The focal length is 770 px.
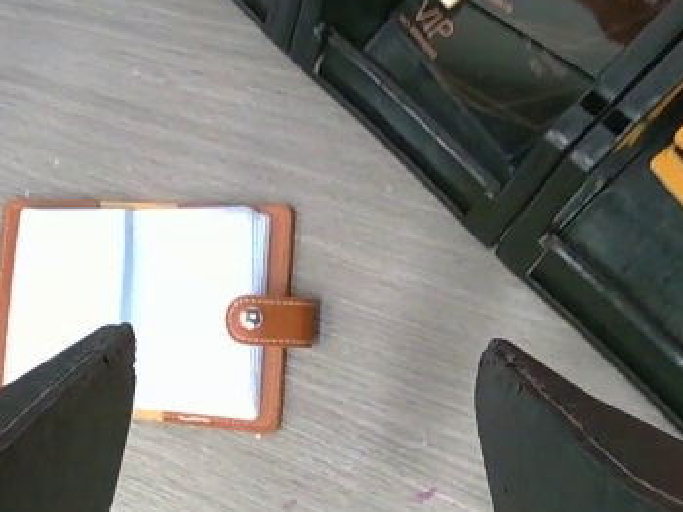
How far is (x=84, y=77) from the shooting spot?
1.276 feet

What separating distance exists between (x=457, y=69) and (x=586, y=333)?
4.85 inches

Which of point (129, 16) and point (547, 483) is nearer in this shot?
point (547, 483)

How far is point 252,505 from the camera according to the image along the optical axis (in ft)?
1.13

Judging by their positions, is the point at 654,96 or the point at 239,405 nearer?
the point at 654,96

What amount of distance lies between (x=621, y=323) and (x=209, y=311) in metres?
0.18

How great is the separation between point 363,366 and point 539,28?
161 millimetres

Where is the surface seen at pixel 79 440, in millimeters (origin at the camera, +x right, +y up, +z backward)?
(-40, -28, -113)

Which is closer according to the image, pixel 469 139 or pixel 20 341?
pixel 469 139

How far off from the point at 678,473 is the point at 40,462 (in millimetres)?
76

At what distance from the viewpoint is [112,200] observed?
38.0 cm

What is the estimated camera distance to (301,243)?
35.1cm

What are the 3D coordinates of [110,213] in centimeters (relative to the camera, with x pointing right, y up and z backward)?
(-11.3, 2.0, -37.1)

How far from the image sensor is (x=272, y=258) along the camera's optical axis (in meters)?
0.35

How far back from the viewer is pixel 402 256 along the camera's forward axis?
13.30 inches

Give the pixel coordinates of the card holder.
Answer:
[141, 313]

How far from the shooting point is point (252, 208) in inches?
13.96

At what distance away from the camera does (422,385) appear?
0.33 m
